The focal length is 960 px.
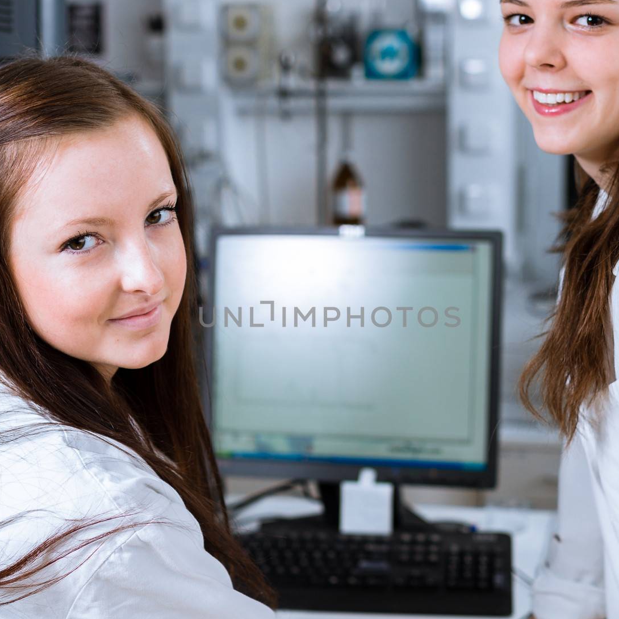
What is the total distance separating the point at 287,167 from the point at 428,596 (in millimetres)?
2365

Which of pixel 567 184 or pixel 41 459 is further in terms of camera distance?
pixel 567 184

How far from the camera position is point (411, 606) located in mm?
1188

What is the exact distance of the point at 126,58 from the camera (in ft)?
10.8

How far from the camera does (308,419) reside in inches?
54.0

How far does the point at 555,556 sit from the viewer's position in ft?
3.55

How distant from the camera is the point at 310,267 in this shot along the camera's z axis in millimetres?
1360

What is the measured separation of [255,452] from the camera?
4.56ft

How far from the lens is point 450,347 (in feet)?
4.36

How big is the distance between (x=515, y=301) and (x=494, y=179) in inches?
15.4

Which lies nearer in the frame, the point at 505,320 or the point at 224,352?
the point at 224,352

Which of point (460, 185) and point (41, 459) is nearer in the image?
point (41, 459)

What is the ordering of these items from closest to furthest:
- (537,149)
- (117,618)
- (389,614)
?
(117,618) → (389,614) → (537,149)

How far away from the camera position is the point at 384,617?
1.18 metres

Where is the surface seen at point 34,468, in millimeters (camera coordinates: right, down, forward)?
(-201, 116, 704)

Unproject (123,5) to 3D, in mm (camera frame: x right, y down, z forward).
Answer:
(-657, -1075, 3407)

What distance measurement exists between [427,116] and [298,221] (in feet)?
1.89

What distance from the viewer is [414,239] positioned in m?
1.33

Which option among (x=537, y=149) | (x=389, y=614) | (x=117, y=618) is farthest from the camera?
(x=537, y=149)

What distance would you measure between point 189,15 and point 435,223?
1.07m

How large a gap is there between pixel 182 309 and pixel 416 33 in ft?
7.79

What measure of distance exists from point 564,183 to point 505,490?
1.16 m

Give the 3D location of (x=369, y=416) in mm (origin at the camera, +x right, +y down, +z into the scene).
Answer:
(85, 151, 1353)
